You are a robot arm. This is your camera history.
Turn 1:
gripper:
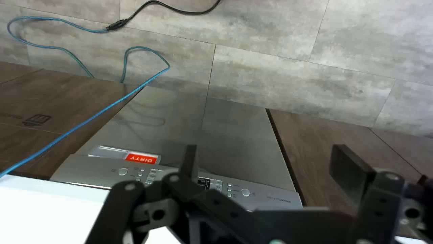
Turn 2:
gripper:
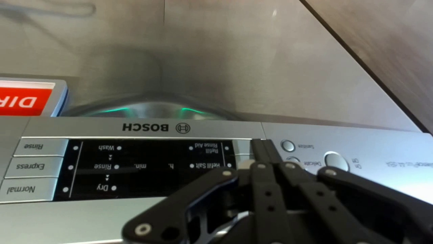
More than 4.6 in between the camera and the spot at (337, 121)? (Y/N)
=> Y
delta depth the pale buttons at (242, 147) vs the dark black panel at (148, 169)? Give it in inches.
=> 1.1
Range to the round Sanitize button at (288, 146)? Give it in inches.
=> 8.4
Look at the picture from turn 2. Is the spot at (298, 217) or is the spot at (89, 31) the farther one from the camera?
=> spot at (89, 31)
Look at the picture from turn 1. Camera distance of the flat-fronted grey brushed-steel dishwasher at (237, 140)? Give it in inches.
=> 33.6
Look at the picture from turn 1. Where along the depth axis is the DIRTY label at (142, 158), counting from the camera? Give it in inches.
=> 26.0
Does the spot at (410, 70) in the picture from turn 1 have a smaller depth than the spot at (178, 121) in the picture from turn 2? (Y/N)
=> N
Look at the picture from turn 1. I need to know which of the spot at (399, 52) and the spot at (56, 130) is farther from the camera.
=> spot at (399, 52)
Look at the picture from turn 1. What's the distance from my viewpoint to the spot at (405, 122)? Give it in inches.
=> 50.9
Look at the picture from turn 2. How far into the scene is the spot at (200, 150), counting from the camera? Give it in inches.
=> 7.6
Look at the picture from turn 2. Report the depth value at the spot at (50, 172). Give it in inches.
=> 6.3
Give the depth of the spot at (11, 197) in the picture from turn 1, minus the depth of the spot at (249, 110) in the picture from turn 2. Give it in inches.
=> 9.3
